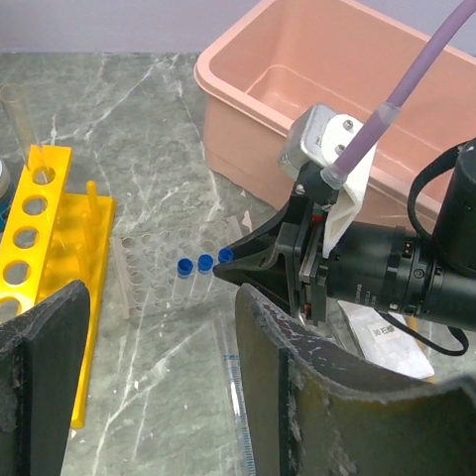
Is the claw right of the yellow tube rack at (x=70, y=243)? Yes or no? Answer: yes
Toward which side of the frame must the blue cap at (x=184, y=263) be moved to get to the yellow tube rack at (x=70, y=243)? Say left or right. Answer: left
